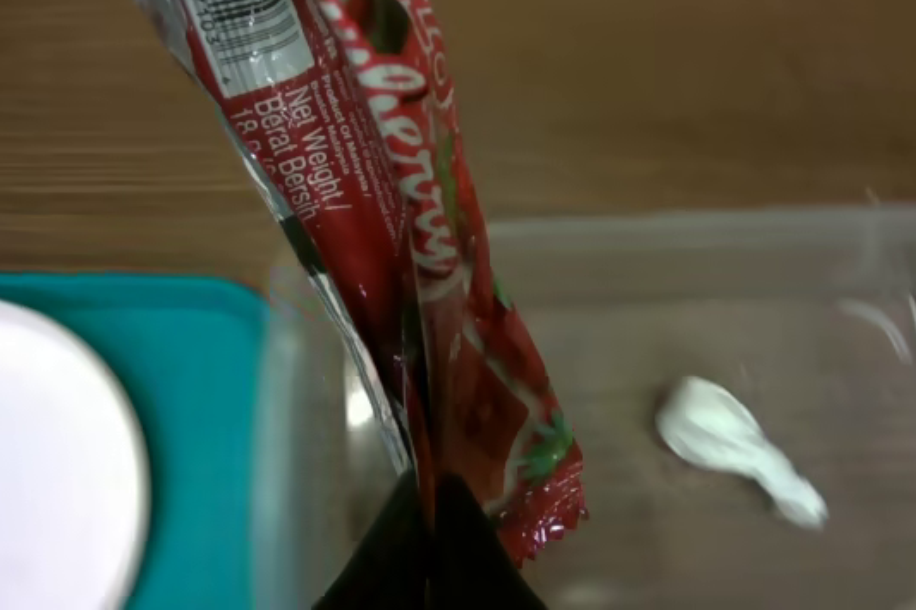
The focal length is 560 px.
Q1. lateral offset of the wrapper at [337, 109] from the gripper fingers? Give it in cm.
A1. Approximately 1.2 cm to the left.

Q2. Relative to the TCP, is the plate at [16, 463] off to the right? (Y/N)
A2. N.

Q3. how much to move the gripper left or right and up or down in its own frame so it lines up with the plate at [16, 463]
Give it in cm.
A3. It's 18.9 cm to the left and 10.2 cm down in the gripper's frame.

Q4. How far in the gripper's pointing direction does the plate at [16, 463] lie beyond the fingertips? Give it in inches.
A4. Something like 4.9 in.

